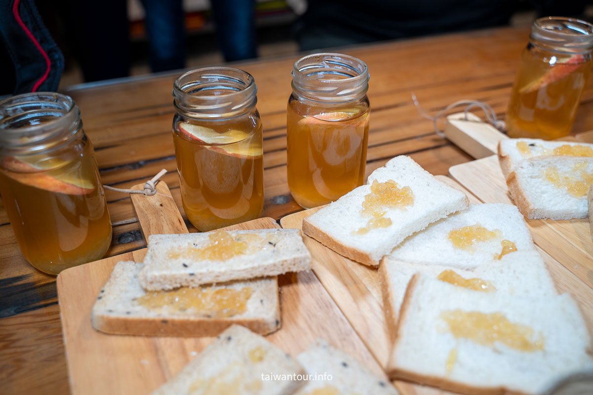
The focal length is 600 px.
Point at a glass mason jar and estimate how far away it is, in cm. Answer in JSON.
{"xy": [218, 146], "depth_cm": 43.0}
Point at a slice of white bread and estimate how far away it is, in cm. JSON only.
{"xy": [181, 311], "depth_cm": 38.9}
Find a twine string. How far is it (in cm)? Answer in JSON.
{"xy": [468, 107], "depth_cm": 59.7}
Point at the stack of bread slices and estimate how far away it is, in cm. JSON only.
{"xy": [201, 284], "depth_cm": 40.4}
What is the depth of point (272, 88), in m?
0.702
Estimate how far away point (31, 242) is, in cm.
41.9
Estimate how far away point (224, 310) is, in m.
0.390
